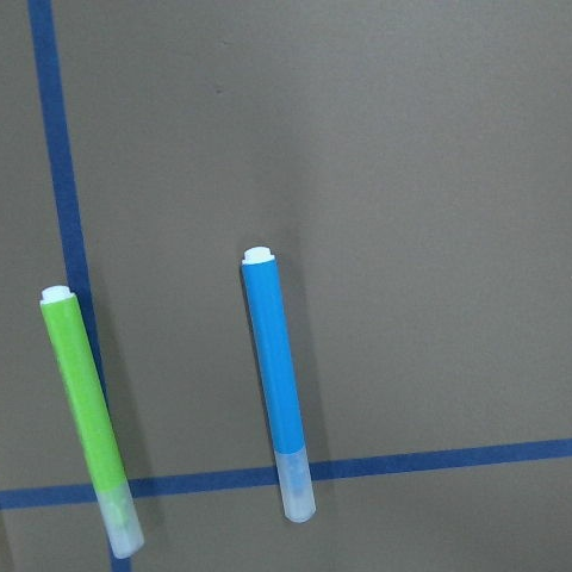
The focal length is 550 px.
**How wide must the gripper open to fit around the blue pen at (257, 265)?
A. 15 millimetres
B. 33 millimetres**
A. 15 millimetres

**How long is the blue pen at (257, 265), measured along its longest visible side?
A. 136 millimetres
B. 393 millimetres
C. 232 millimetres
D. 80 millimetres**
A. 136 millimetres

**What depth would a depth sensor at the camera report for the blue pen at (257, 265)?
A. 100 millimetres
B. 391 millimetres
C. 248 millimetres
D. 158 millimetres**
C. 248 millimetres

